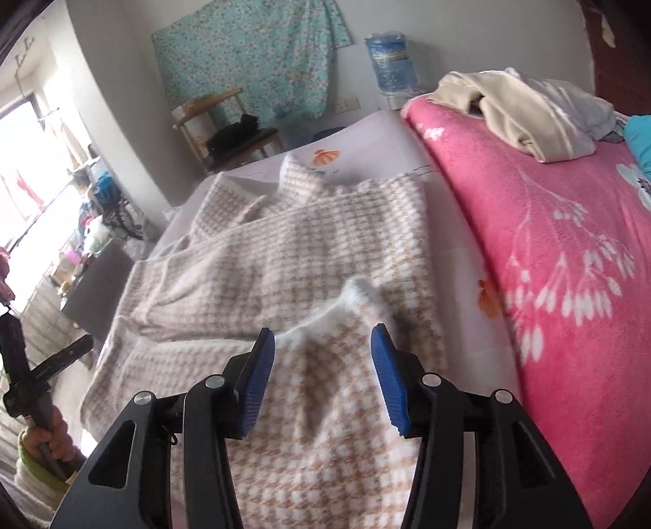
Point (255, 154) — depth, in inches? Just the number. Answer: 61
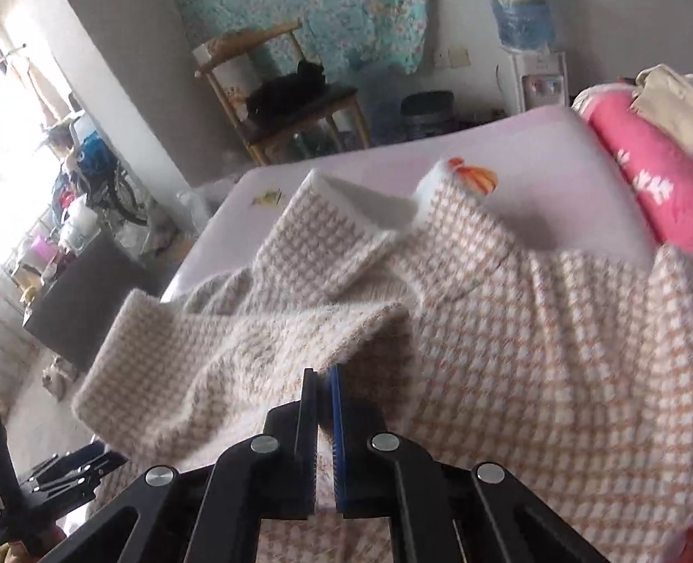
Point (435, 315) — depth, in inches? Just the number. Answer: 10
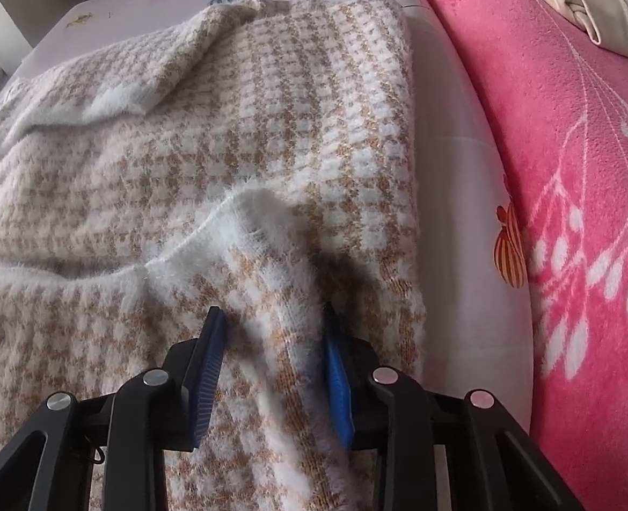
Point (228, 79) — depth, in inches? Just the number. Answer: 6
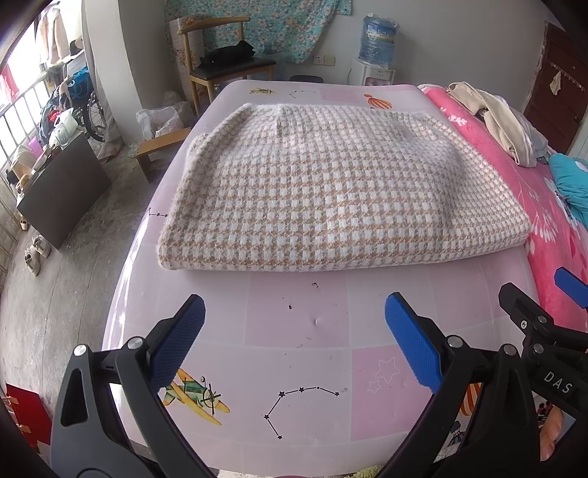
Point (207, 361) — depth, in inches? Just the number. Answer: 7
